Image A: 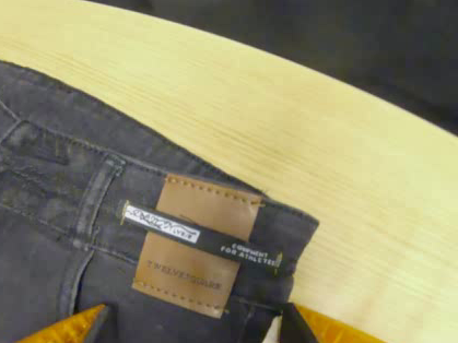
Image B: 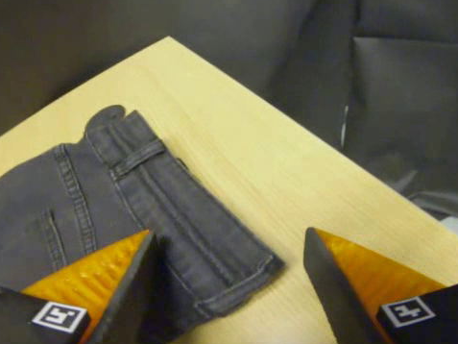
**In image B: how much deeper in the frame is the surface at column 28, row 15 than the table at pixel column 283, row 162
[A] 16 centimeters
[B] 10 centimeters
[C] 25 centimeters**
[B]

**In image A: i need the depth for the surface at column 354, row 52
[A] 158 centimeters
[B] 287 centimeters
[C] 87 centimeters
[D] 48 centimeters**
[C]

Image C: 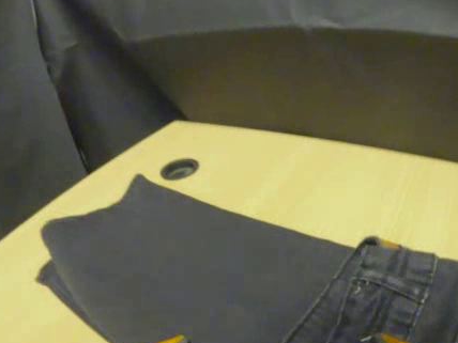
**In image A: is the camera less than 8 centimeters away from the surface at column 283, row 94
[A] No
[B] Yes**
[A]

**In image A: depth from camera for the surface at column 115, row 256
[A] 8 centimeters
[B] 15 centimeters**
[B]

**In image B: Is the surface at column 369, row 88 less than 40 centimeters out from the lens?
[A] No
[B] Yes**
[A]

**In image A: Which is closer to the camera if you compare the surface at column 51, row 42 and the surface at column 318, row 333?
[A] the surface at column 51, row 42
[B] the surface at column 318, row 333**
[B]

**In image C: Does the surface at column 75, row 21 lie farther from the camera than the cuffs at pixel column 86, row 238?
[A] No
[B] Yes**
[B]

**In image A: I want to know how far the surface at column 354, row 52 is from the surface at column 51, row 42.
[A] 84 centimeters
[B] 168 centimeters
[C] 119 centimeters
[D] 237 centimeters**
[A]

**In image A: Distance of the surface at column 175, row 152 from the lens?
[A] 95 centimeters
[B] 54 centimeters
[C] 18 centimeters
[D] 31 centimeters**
[C]

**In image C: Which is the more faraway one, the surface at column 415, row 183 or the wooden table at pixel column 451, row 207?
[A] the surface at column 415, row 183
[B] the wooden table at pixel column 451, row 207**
[A]

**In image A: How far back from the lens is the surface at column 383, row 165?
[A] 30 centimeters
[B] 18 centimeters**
[B]

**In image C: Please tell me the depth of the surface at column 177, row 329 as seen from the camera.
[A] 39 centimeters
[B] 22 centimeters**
[B]

